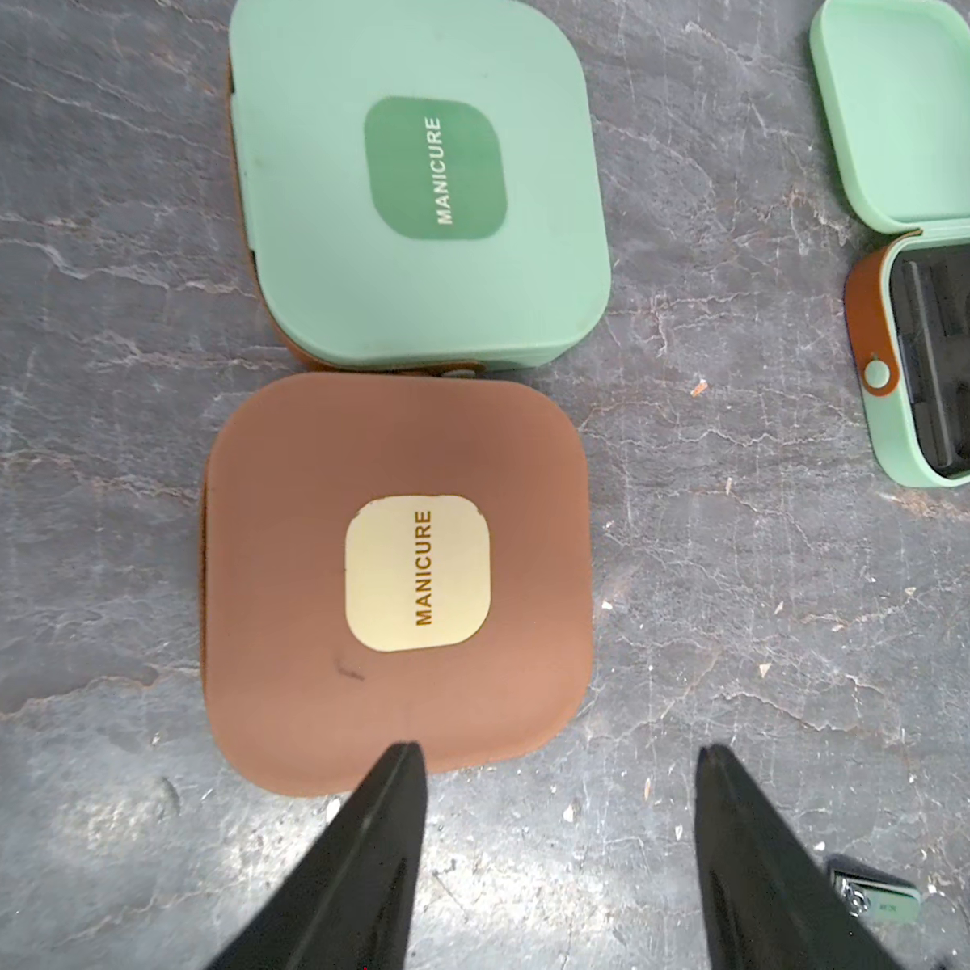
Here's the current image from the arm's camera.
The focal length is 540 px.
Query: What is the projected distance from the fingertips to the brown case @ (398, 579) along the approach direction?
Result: 0.060 m
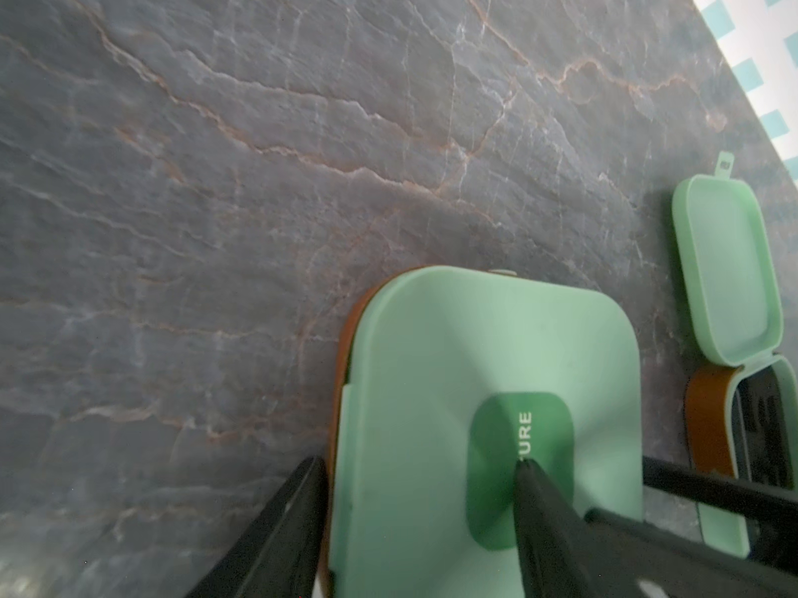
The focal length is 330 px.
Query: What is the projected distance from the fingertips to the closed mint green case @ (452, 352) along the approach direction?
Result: 0.013 m
